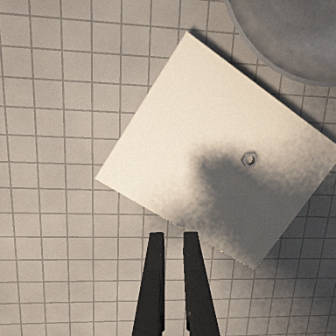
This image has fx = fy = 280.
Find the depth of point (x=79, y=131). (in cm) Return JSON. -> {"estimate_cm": 20.8}
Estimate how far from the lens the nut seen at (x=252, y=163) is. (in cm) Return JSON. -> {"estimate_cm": 20.0}
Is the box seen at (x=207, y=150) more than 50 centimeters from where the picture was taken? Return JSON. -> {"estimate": false}
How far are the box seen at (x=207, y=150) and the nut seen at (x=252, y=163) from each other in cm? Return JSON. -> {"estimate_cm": 3.4}
